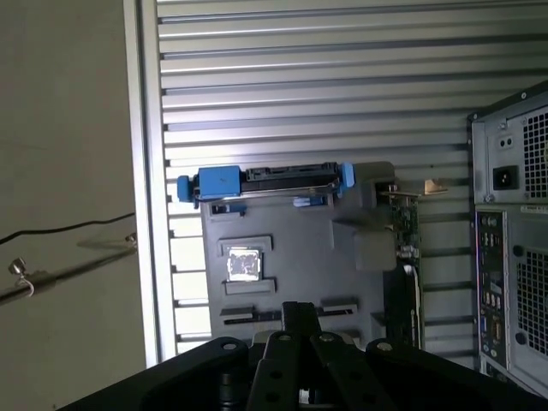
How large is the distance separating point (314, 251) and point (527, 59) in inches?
12.63

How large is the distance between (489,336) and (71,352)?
1328mm

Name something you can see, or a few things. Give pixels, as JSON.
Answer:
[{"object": "thin black cable", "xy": [59, 229]}]

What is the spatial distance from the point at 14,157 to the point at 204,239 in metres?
1.175

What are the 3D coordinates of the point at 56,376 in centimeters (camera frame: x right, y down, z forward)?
(-78.4, 60.0, 120.0)

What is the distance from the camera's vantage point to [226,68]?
37.4 centimetres

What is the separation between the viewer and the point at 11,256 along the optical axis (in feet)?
3.889

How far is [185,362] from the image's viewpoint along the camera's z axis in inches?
3.83

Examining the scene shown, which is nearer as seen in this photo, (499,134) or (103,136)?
(499,134)

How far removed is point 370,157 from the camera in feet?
1.236

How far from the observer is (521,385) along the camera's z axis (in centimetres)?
31.0

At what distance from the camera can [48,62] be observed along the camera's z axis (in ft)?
3.807

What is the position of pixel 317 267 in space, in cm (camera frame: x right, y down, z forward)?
(4.7, 6.4, 37.1)

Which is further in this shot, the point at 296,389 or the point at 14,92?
the point at 14,92

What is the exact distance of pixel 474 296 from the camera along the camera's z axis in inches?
14.83

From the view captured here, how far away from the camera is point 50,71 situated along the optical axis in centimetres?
116.1

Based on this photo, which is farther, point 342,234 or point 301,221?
point 301,221

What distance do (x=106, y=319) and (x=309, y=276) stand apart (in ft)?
3.560
